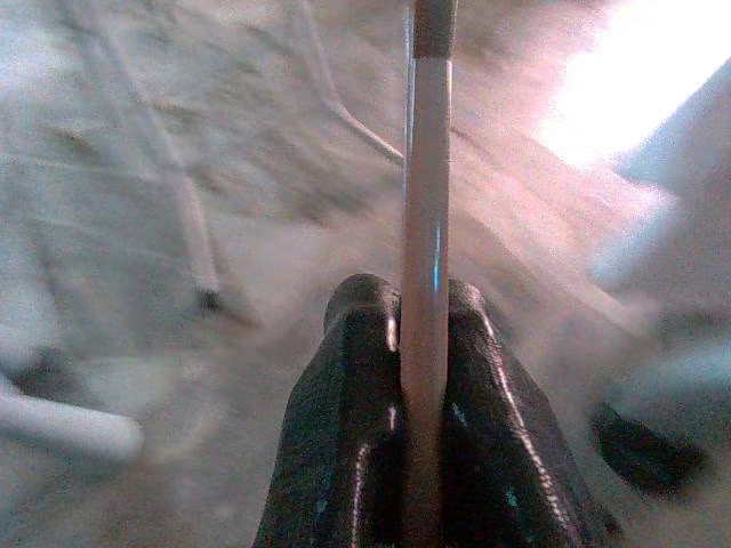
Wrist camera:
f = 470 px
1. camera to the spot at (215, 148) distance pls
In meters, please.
0.992
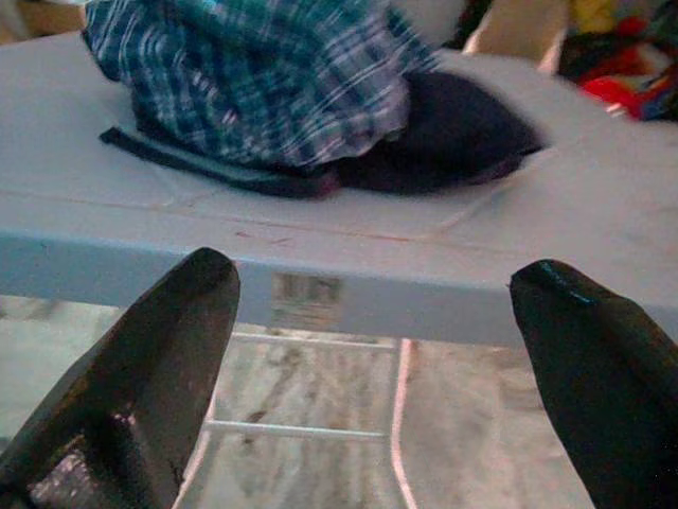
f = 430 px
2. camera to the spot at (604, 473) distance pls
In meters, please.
0.070
